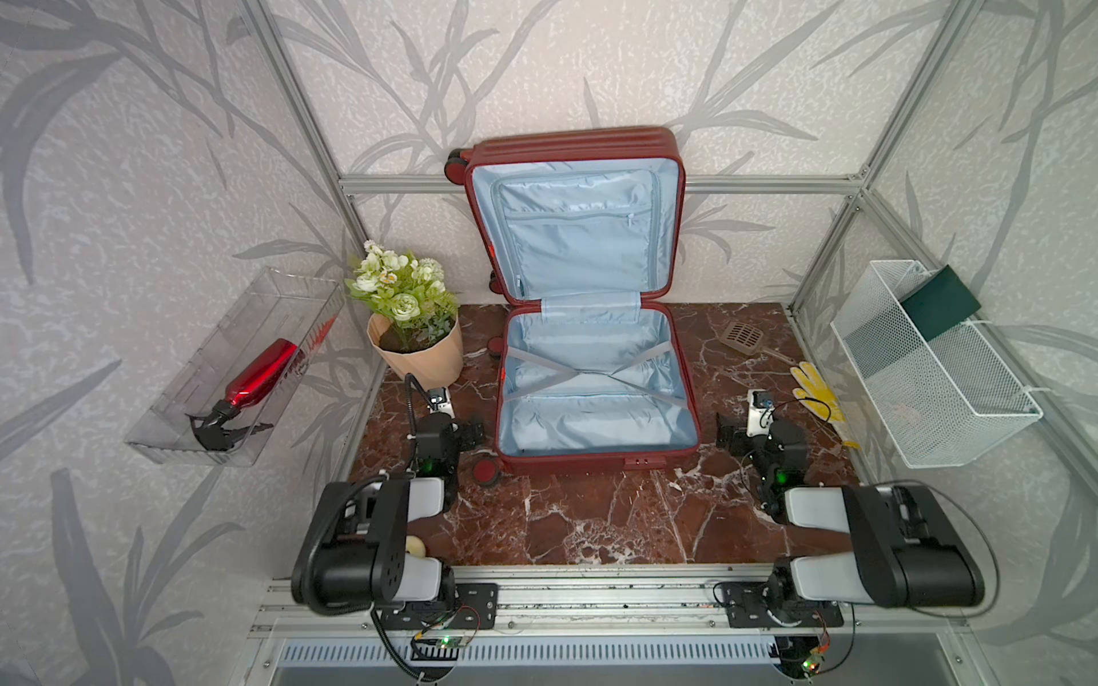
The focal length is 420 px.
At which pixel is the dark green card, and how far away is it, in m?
(937, 306), 0.744 m
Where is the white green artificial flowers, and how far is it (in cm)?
(430, 310), 96.6 cm
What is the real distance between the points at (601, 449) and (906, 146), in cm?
89.7
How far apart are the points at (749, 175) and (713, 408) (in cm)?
55.2
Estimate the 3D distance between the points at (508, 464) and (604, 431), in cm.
23.7
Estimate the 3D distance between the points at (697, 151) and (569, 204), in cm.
32.2
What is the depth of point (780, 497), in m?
0.681
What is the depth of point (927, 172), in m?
0.818
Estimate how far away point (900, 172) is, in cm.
87.9
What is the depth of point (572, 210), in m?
0.867
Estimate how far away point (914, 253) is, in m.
0.811
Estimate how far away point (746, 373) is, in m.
1.088
